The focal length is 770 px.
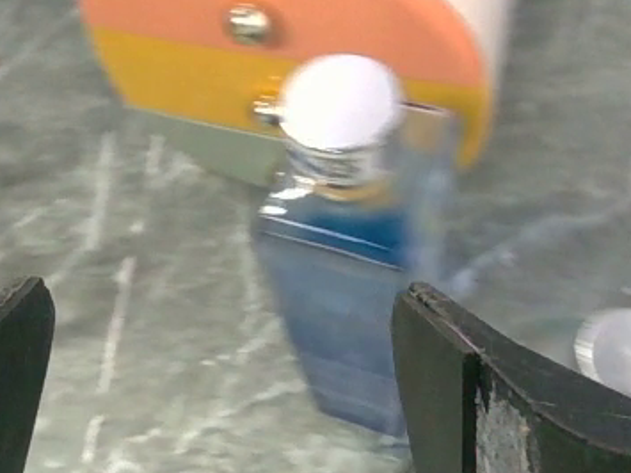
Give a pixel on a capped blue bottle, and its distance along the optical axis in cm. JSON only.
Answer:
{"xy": [354, 278], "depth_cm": 25.6}

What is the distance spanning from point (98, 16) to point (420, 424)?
348mm

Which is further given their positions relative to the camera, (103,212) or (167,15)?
(103,212)

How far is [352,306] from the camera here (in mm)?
279

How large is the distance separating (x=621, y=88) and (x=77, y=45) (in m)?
0.43

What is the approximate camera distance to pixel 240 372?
507 millimetres

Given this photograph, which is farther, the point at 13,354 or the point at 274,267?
the point at 274,267

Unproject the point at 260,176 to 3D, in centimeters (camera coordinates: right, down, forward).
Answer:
(-3.9, -4.1, 52.2)

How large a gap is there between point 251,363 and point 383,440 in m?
0.10

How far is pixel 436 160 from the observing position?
0.25 meters

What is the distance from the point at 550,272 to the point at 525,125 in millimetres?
113

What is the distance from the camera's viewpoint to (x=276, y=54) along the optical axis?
38.9 cm

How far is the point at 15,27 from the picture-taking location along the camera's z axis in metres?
0.65

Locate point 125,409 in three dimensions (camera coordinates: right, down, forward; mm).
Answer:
(-126, 114, 502)

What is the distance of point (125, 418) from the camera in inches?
19.69

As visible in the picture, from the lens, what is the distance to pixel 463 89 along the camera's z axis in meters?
0.38

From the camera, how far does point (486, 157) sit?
0.56 meters

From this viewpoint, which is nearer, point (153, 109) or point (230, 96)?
point (230, 96)
